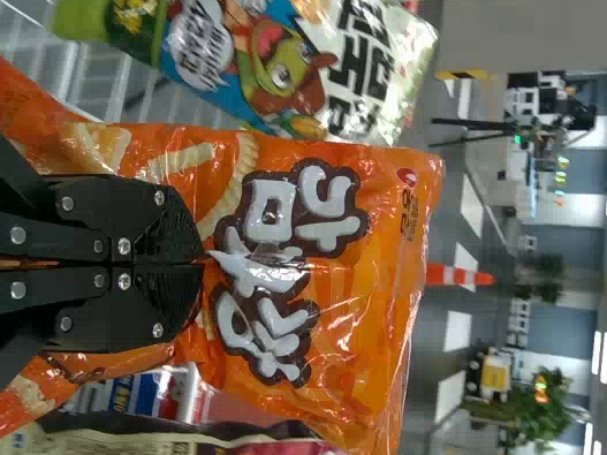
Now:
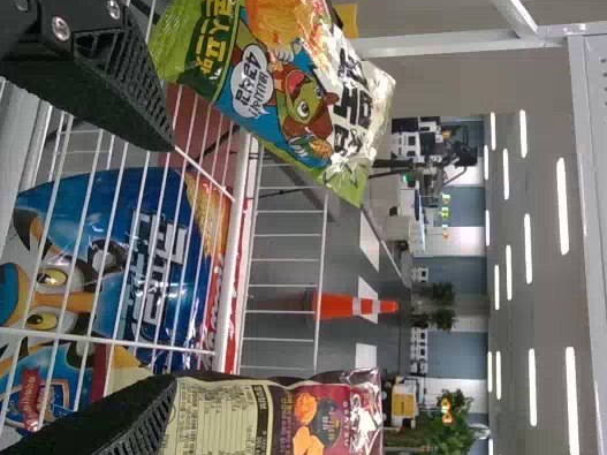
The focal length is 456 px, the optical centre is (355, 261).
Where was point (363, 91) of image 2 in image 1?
[378, 48]
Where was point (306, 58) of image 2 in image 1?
[286, 4]
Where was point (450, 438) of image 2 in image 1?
[543, 417]
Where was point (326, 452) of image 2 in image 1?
out of view
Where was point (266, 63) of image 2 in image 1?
[221, 15]
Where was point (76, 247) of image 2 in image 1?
hidden
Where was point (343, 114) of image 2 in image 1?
[343, 81]
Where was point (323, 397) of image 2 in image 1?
out of view
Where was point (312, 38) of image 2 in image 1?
out of view
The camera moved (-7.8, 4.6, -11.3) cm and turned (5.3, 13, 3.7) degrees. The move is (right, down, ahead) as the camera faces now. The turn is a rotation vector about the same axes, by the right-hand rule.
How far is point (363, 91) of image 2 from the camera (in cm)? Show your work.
Same point in image 1: (378, 48)
Lens distortion: small
With the camera's turn undone = (378, 48) rotated by (-5.3, -13, -3.7) degrees = (262, 97)
Parallax in x = 262 - 363 = -101 px
Pixels from centre = 262 - 355 = -93 px
Depth = (focal length * move right - pixels from centre * move ahead) / parallax = (456 * (-7.8) - (-93) * (-11.3)) / (-101) = (-3556.8 - 1050.9) / (-101) = -4607.7 / (-101) = 45.6 cm
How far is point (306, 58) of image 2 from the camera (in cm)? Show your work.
Same point in image 1: (286, 4)
Lens distortion: small
With the camera's turn undone = (286, 4) rotated by (-5.3, -13, -3.7) degrees = (165, 51)
Parallax in x = 165 - 306 = -141 px
Pixels from centre = 165 - 355 = -190 px
Depth = (focal length * move right - pixels from centre * move ahead) / parallax = (456 * (-7.8) - (-190) * (-11.3)) / (-141) = (-3556.8 - 2147) / (-141) = -5703.8 / (-141) = 40.5 cm
